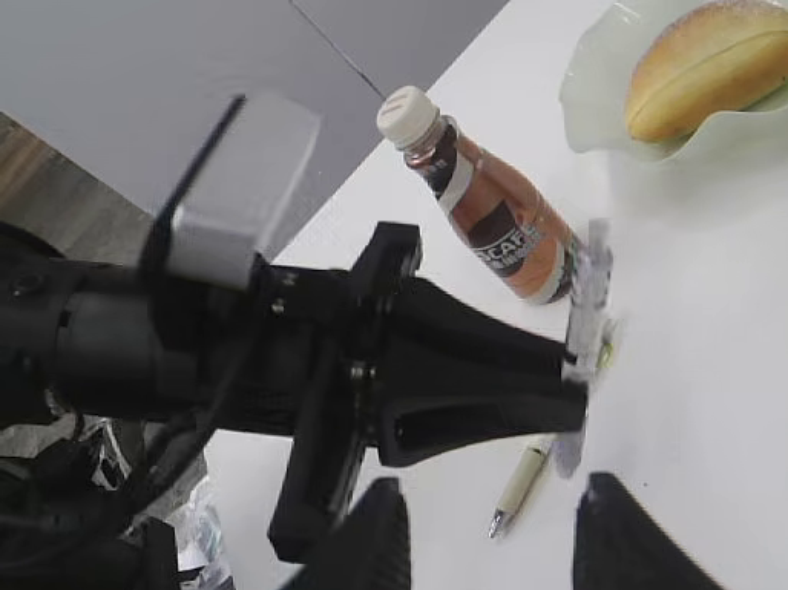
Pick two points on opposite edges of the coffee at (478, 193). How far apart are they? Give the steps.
Actual span ~ 5.0 cm
Edge pixels: (450, 222), (508, 164)
Span in pixels = sqrt((508 - 450)**2 + (222 - 164)**2) = 82 px
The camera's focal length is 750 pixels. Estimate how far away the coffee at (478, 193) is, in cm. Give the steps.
Distance = focal length * actual span / span in pixels = 750 * 5.0 / 82 = 45.7 cm
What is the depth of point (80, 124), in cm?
112.5
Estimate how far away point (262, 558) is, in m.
0.550
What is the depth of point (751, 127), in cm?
43.8
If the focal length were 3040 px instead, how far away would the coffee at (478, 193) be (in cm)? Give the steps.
Distance = focal length * actual span / span in pixels = 3040 * 5.0 / 82 = 185.4 cm
